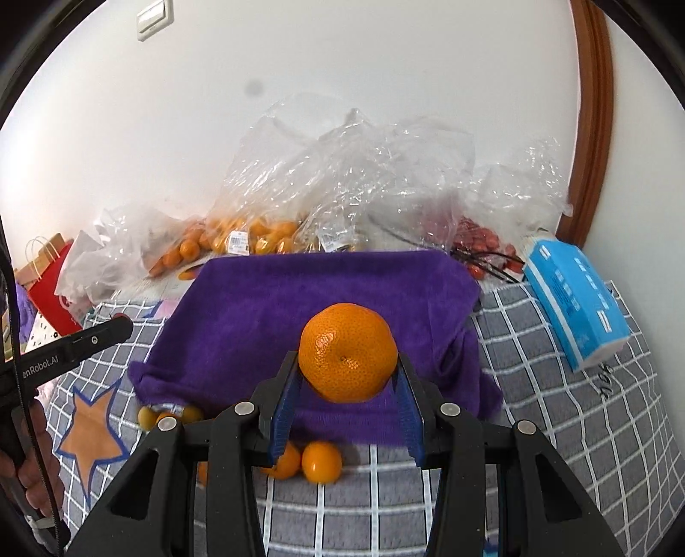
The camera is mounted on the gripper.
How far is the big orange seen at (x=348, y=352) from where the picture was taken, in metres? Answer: roughly 0.099 m
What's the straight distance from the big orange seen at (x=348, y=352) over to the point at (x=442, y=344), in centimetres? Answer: roughly 16.1 cm
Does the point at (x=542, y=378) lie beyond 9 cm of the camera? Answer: yes
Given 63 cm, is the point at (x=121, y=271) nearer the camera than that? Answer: yes
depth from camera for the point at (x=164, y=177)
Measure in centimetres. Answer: roughly 40.8 cm
